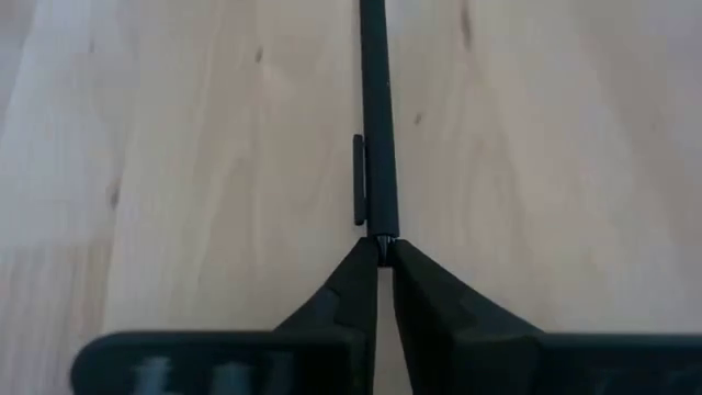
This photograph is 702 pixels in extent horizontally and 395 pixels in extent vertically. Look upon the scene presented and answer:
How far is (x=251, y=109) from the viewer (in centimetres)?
13.7

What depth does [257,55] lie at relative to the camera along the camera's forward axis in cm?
14.6

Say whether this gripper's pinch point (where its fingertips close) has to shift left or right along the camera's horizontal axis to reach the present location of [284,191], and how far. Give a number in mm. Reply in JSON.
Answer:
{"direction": "left", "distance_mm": 34}

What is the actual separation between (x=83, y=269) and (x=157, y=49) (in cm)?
9.1

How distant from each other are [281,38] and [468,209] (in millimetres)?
102

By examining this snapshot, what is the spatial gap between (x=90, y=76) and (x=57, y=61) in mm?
17

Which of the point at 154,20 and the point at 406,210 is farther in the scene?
the point at 154,20

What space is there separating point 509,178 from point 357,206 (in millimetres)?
55

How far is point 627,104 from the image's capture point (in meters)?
0.14

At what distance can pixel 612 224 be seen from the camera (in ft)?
0.40

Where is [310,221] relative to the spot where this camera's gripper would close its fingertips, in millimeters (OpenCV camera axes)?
(-24, -11, 12)

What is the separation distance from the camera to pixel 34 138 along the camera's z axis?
0.439ft

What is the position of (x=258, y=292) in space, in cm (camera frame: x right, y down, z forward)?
(-2.9, 3.0, 11.3)

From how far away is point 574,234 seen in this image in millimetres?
119

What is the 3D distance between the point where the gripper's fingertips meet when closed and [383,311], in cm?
1.7

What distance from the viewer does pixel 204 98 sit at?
0.14 meters

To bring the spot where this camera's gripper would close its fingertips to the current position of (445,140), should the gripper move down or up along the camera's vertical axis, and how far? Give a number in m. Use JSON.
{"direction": "up", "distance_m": 0.039}

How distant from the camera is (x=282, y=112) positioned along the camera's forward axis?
13.6 cm

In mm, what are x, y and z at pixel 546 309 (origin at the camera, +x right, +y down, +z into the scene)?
(61, 35, 111)

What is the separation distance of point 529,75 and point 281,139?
10.1cm

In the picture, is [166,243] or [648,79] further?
[648,79]

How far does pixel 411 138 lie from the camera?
13.2cm

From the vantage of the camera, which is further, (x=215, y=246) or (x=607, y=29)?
(x=607, y=29)

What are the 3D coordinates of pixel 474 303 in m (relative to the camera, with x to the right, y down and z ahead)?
(0.023, 0.020, 0.067)

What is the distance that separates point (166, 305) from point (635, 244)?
0.507 feet
